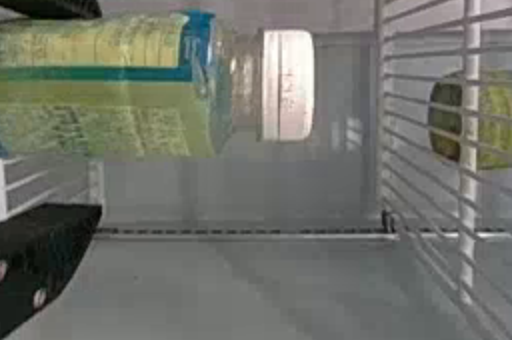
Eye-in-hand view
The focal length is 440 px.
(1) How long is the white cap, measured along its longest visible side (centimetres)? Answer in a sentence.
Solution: The object referred to as the white cap is roughly 3.9 centimeters long.
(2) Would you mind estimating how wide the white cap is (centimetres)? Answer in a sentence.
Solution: Edge to edge, the white cap spans 1.7 centimeters.
